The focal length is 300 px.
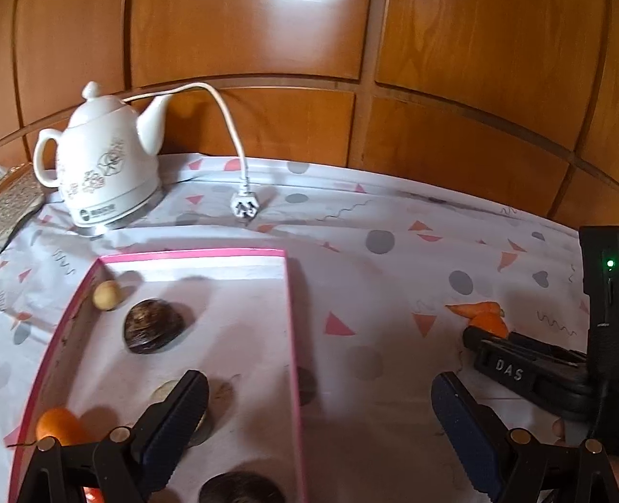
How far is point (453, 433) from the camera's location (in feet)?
0.25

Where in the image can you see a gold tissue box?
[1, 209]

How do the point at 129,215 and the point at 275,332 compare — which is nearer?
the point at 275,332

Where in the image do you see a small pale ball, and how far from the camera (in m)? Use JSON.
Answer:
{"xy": [106, 294], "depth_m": 0.204}

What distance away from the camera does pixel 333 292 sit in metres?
0.25

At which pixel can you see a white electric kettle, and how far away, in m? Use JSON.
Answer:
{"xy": [104, 166], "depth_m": 0.278}

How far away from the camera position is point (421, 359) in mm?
207

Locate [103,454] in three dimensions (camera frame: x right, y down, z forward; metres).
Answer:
(-0.056, 0.051, 0.049)

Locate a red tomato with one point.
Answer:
[95, 497]

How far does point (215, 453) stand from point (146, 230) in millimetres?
251

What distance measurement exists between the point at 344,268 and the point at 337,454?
16.9cm

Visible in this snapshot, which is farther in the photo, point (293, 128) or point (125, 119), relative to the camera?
point (293, 128)

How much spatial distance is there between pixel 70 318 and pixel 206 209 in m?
0.22

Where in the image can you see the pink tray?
(292, 319)

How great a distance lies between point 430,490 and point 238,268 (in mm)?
223

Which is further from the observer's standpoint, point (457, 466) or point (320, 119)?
point (320, 119)

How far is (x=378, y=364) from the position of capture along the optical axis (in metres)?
0.20

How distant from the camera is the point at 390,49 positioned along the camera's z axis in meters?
0.32

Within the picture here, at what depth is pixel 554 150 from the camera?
34.4 centimetres

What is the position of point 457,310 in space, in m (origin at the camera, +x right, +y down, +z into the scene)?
(0.141, 0.053, 0.250)

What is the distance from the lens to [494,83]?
312 millimetres

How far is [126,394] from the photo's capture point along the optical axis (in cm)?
15.6
